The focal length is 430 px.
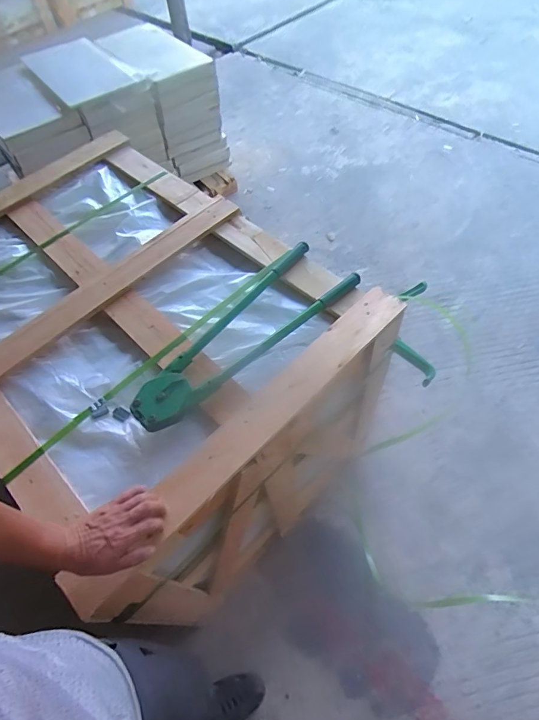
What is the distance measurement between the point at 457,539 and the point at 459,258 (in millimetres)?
1328

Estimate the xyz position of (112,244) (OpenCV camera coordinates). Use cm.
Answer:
(-39.2, -28.8, 107.5)

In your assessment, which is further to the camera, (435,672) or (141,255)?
(435,672)

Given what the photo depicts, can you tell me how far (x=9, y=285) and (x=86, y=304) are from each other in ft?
0.934

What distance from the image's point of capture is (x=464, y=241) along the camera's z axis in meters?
2.158

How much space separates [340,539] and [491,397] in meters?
0.820

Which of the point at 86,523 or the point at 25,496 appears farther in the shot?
the point at 25,496

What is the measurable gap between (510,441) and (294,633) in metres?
0.994

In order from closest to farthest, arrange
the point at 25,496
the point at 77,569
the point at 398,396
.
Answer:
the point at 77,569
the point at 25,496
the point at 398,396

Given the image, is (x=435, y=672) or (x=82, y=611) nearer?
(x=82, y=611)

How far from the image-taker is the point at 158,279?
100.4 centimetres

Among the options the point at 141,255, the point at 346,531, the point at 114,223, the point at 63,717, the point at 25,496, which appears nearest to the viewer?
the point at 63,717

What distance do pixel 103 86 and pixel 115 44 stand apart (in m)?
0.307

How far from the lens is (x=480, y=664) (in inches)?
45.93

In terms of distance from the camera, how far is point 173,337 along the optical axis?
0.903 metres

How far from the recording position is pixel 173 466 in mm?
738

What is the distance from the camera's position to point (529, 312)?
187.5 centimetres

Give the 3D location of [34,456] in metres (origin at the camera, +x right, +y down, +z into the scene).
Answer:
(-0.431, 0.178, 0.789)

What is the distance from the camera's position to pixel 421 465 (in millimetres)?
1528

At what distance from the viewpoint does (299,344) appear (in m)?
0.865

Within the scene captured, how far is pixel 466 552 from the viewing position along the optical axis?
132.4 centimetres

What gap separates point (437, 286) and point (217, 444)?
5.191 feet

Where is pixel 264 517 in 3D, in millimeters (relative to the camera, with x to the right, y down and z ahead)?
(-12, 401, 1092)
